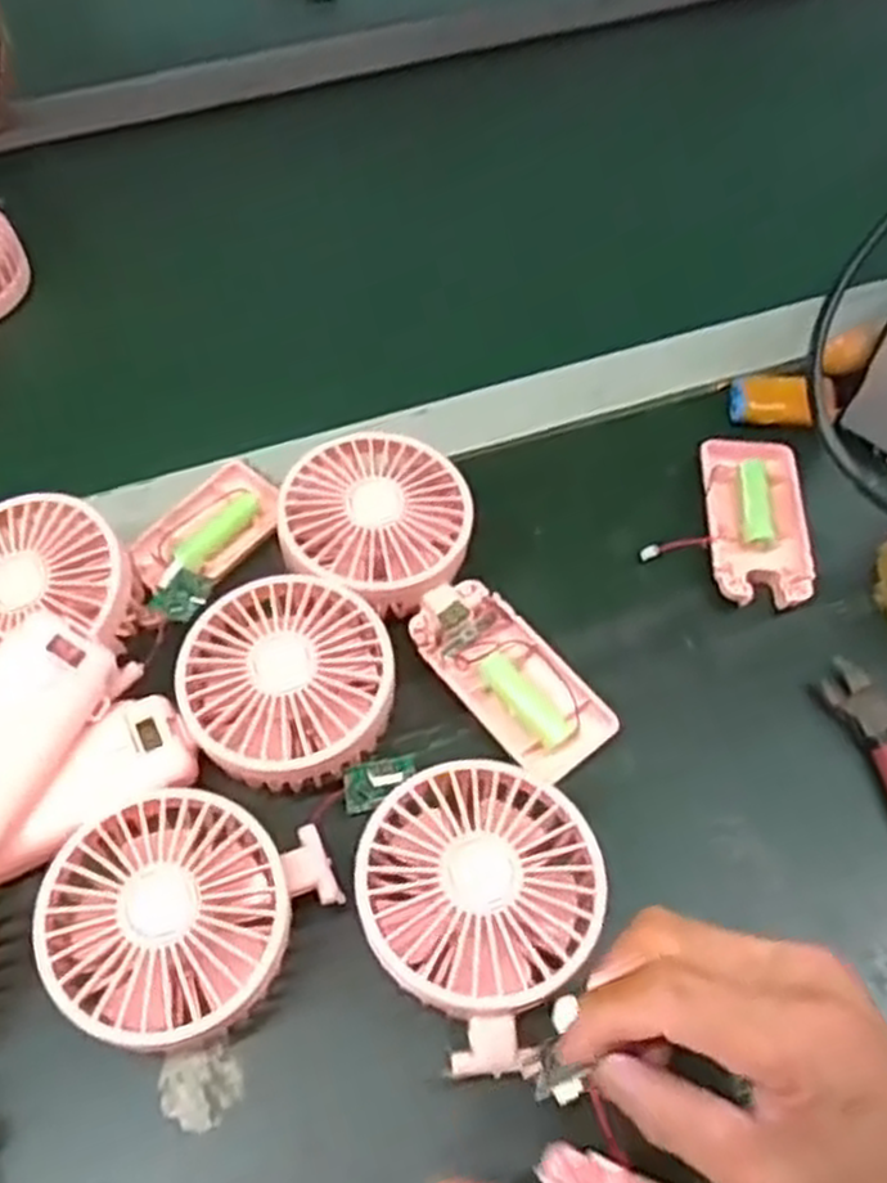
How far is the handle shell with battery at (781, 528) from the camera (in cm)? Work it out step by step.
Opposite edges: (760, 442), (777, 610)
True size ≈ 8.4 cm
Apparent size = sqrt((777 - 760)^2 + (610 - 442)^2) = 169 px
Focal length ≈ 960 px
Distance from the camera = focal length * true size / apparent size = 960 * 8.4 / 169 = 47.7 cm
